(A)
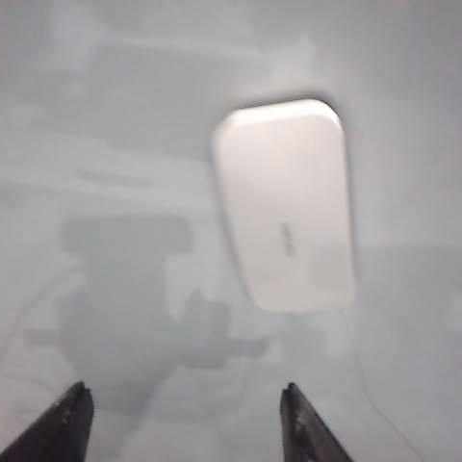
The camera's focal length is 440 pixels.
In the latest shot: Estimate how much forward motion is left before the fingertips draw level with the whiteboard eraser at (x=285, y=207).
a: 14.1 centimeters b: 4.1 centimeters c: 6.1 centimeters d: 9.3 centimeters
a
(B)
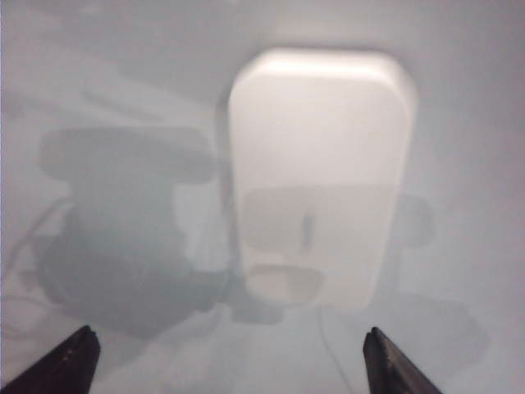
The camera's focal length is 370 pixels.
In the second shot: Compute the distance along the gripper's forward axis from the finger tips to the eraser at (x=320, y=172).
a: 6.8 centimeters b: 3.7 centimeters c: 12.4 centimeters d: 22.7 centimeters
a
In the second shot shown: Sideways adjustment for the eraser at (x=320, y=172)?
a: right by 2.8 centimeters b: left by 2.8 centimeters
a
